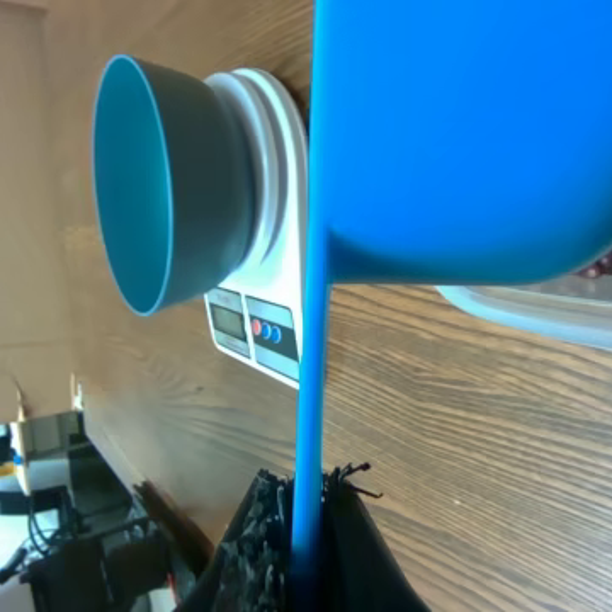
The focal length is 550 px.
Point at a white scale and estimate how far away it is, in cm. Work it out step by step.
Pixel: (252, 305)
Edge pixels: (256, 70), (256, 368)
Apparent size = 368 − 70 = 298 px
Real size ≈ 21.5 cm
Depth = focal length × real size / apparent size = 550 × 21.5 / 298 = 39.7 cm
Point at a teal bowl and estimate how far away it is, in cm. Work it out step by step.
Pixel: (170, 147)
Edge pixels: (160, 66), (185, 299)
Apparent size = √((185 − 160)² + (299 − 66)²) = 234 px
Real size ≈ 13.8 cm
Depth = focal length × real size / apparent size = 550 × 13.8 / 234 = 32.4 cm
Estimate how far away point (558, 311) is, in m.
0.162
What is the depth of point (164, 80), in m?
0.314
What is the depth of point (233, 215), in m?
0.332
